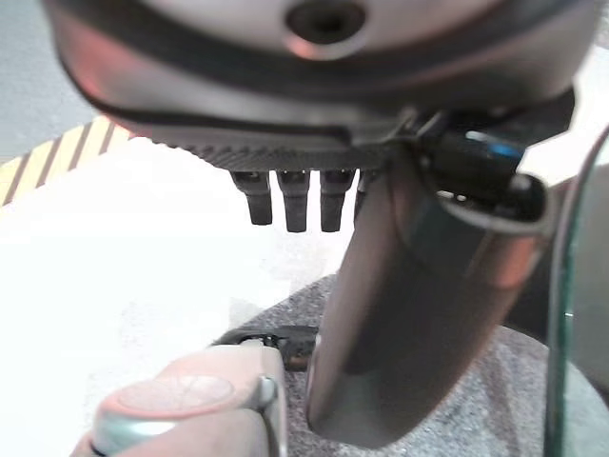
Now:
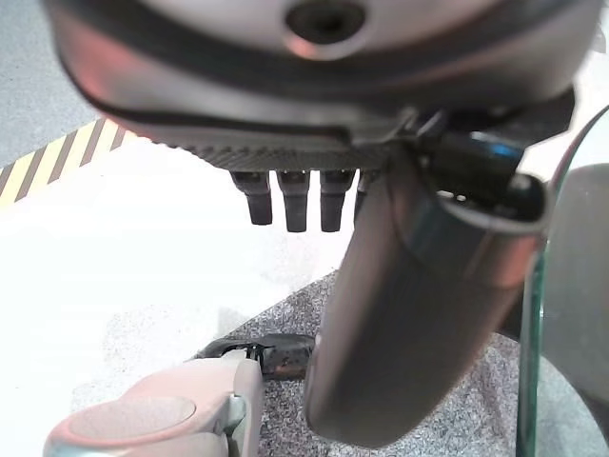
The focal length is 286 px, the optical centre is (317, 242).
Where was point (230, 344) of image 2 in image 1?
[245, 334]
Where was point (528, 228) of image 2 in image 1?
on the gripper
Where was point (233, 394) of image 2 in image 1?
[264, 376]
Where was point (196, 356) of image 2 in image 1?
[213, 344]
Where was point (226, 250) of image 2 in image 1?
[241, 243]
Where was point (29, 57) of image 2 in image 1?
[48, 47]
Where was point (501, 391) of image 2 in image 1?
[512, 388]
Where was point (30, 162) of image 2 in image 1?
[49, 151]
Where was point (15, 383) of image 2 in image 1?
[34, 368]
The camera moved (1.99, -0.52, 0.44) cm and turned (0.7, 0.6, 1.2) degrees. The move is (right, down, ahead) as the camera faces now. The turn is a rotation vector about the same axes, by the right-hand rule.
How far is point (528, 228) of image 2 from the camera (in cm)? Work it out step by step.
In image 1: it moves with the camera, so can't triangulate
Depth by eye: about 4.7 cm
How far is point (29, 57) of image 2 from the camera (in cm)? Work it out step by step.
In image 1: (48, 47)
Lens distortion: too large to triangulate
Depth by eye: about 56.9 cm
